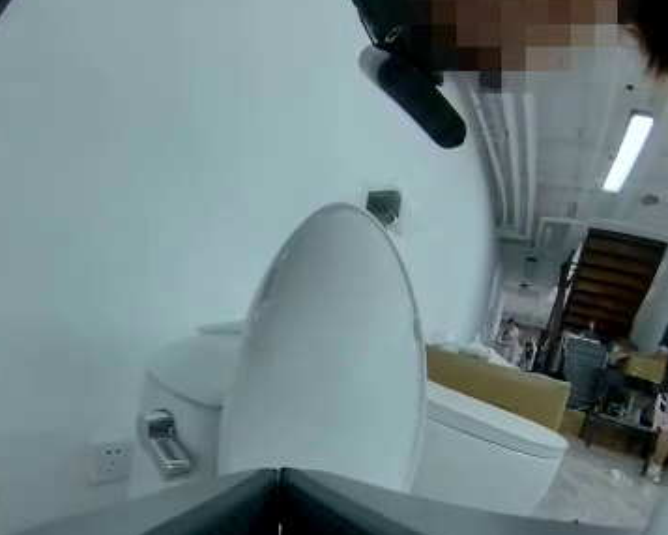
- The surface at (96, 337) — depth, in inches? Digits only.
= 13.5
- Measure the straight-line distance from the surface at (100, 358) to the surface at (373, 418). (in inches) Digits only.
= 17.3
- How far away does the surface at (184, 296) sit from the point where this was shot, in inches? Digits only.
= 18.8
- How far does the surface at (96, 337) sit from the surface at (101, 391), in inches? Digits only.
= 3.8
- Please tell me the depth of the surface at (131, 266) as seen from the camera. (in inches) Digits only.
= 15.7
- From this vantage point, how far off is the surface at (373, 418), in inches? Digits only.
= 13.8
